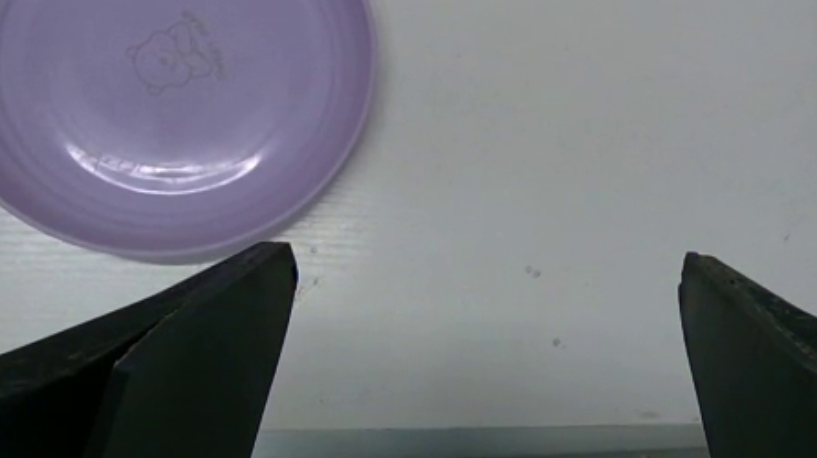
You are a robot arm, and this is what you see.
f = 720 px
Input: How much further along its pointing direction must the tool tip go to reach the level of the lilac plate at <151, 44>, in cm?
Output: roughly 19.4 cm
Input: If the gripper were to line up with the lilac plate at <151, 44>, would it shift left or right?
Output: left
